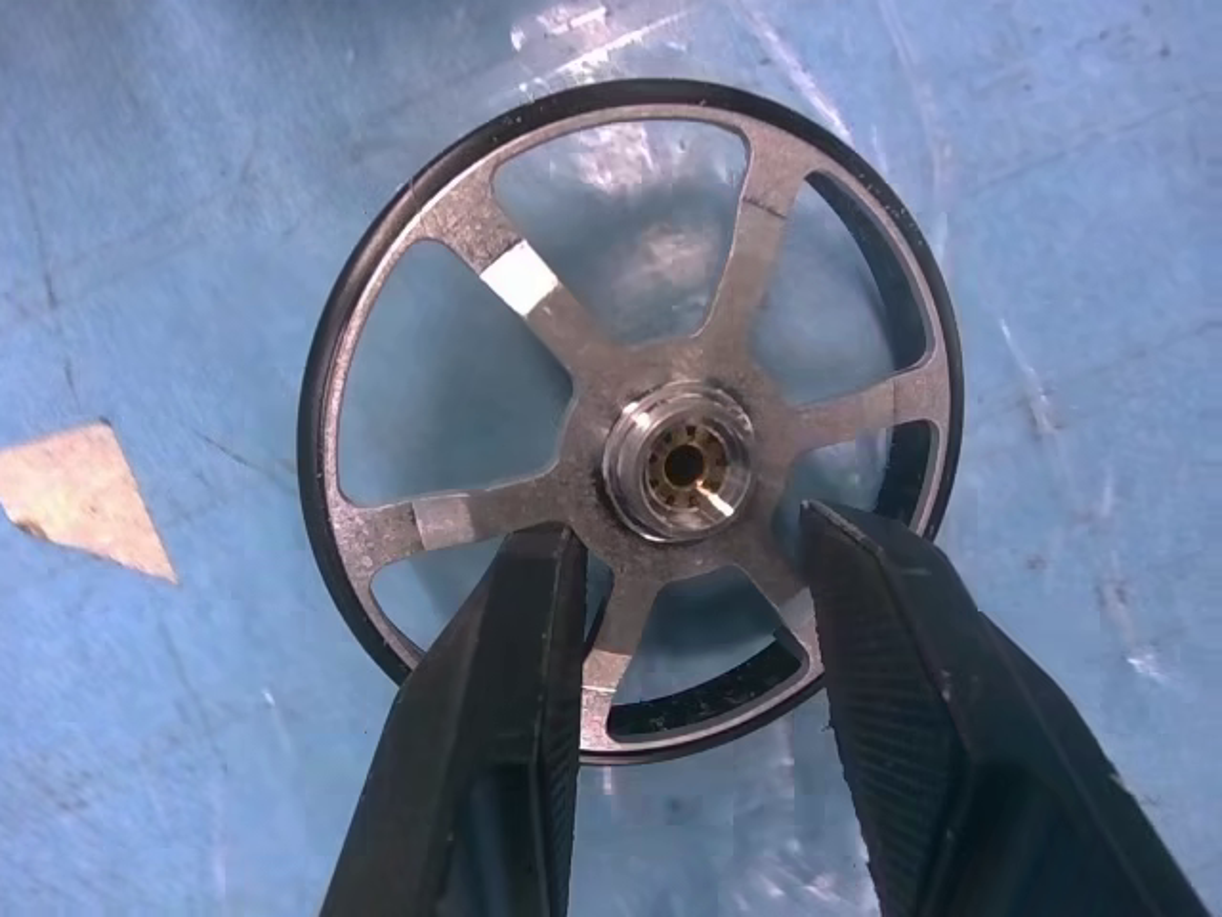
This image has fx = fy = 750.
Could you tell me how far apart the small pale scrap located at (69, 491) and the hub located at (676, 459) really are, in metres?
~0.109 m
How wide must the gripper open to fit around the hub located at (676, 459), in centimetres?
~1.7 cm
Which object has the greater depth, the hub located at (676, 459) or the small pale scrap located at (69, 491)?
The small pale scrap
